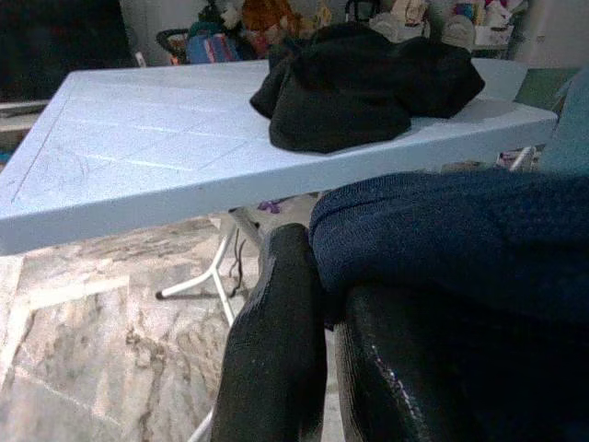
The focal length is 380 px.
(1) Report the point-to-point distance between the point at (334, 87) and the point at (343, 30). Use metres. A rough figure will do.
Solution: approx. 0.14 m
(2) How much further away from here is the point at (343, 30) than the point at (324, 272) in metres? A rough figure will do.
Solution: approx. 0.51 m
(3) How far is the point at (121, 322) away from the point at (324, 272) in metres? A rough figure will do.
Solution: approx. 1.29 m
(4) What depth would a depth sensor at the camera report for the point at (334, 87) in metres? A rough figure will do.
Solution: approx. 0.51 m
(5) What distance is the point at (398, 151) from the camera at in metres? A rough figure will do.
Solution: approx. 0.48 m
